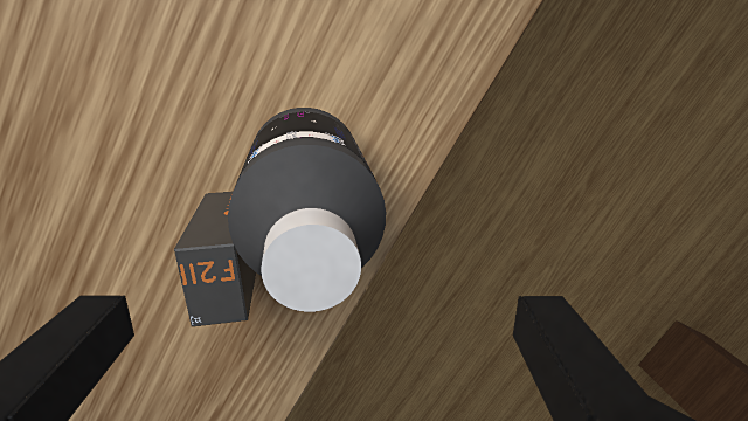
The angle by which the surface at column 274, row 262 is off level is 0 deg.
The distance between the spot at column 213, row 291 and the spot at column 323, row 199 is 0.078 m.
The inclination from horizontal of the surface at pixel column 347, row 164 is 56 deg.
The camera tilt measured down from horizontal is 66 deg.
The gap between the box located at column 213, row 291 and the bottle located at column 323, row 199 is 0.005 m.
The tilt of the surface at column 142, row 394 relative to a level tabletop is 0 deg.
